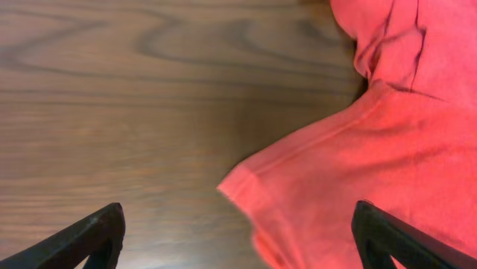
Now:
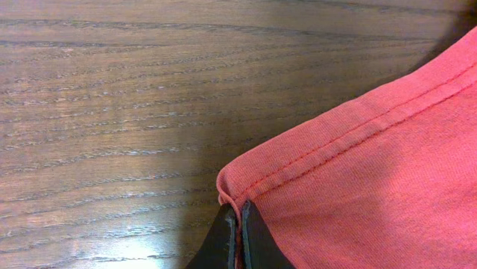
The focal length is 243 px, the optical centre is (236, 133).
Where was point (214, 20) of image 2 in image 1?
[232, 96]
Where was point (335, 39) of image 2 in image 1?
[290, 105]
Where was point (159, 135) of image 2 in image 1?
[206, 151]
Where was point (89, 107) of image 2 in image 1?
[172, 137]
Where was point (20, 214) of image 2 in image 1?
[140, 187]
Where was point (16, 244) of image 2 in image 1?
[138, 201]
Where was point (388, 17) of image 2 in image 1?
[316, 95]
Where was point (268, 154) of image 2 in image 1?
[258, 160]
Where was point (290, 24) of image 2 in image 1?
[268, 98]
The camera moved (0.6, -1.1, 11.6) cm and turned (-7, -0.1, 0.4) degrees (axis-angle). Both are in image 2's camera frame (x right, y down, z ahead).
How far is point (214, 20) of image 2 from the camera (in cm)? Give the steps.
Match in image 1: (232, 96)
Lens distortion: small
With the camera's turn undone = (232, 96) rotated by (7, 0.1, -0.4) degrees = (232, 65)
Shift in y = 65 - 20 = 45 px
Pixels from centre = 65 - 133 = -68 px
Depth = (focal length * move down - pixels from centre * move ahead) / shift = (243 * (-1.1) - (-68) * 11.6) / 45 = (-267.3 - (-788.8)) / 45 = 521.5 / 45 = 11.6 cm
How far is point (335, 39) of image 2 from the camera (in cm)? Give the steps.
Match in image 1: (290, 105)
Lens distortion: small
With the camera's turn undone = (290, 105) rotated by (7, 0.1, -0.4) degrees = (291, 74)
Shift in x = 291 - 335 = -44 px
Pixels from centre = 291 - 236 = 55 px
Depth = (focal length * move right - pixels from centre * move ahead) / shift = (243 * 0.6 - 55 * 11.6) / (-44) = (145.8 - 638) / (-44) = -492.2 / (-44) = 11.2 cm
